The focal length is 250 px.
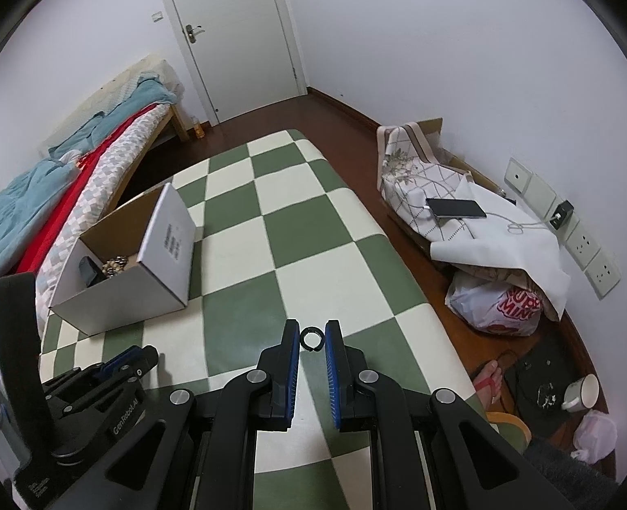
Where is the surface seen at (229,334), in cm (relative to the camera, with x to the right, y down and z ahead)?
(-6.6, 6.2, 18.5)

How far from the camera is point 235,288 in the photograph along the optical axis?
21.2 cm

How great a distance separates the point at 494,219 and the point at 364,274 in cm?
49.6

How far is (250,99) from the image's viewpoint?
6.125ft

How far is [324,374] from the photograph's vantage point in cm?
15.4

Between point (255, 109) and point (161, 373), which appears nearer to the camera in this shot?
point (161, 373)

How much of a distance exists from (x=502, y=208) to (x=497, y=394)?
0.446m

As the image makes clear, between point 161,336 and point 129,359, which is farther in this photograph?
point 161,336

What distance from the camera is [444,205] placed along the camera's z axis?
0.542m

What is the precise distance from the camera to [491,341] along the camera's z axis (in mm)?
491

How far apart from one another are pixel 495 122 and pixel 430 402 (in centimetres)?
74.8

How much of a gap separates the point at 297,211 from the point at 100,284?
0.207 m

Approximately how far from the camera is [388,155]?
2.016ft

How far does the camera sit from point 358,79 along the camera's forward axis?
3.630 feet

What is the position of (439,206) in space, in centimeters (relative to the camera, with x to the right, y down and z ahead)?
(30.0, -11.8, 53.9)

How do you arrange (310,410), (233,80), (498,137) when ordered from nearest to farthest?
(310,410), (498,137), (233,80)

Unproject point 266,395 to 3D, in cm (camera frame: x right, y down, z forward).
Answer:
(-1.5, 4.4, 7.0)

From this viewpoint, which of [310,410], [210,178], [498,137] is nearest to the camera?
[310,410]

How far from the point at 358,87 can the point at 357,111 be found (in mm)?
181

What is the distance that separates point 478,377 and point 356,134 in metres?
1.275

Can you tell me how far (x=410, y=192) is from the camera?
0.586 meters

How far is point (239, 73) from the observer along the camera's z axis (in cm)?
164.4

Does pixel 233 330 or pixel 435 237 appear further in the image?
pixel 435 237
